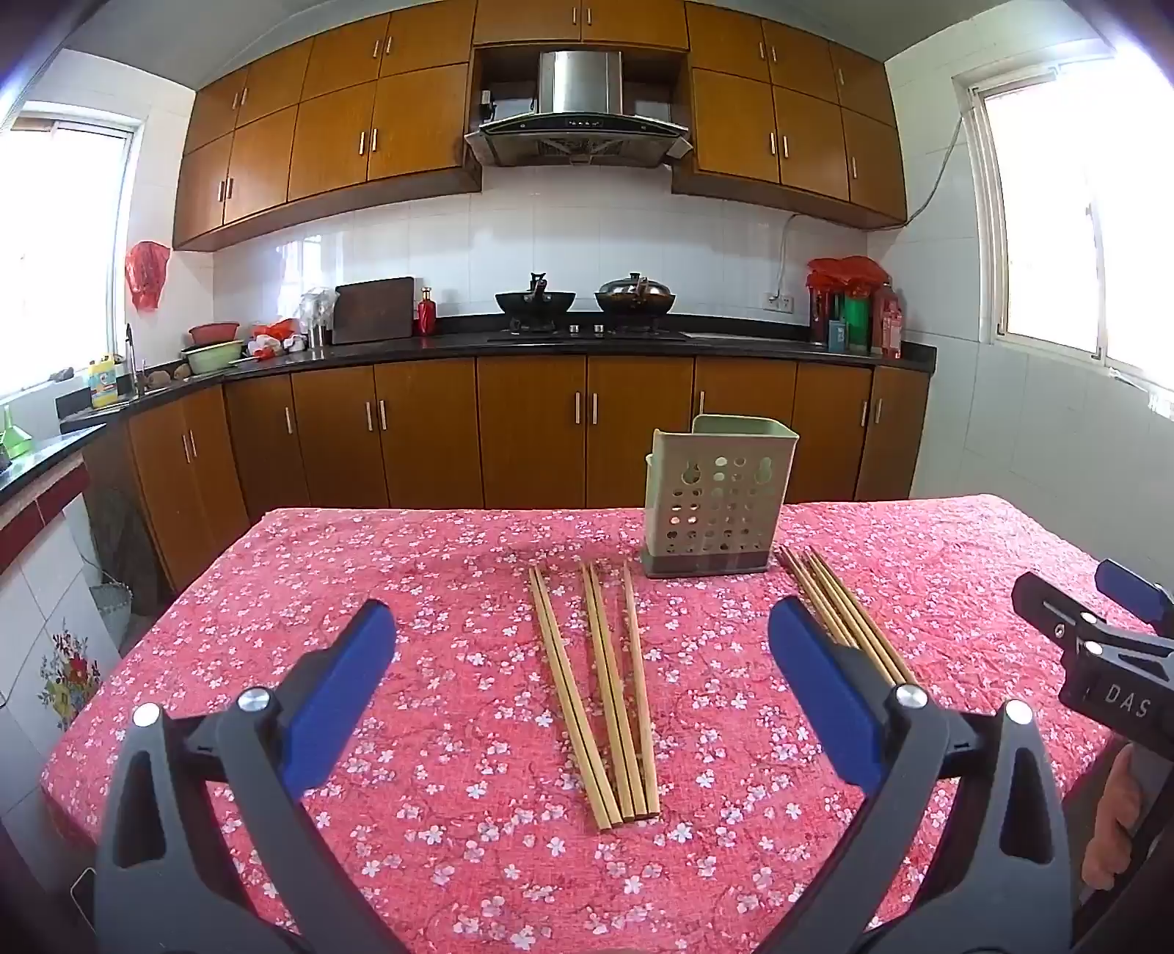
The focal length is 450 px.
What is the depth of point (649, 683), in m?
0.289
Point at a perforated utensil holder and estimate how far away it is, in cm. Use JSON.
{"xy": [715, 488], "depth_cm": 38.6}
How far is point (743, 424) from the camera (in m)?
0.424
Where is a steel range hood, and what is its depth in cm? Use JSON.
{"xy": [580, 124], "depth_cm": 129.6}
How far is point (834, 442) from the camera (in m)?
1.644
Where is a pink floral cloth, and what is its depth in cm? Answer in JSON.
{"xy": [454, 803], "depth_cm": 19.2}
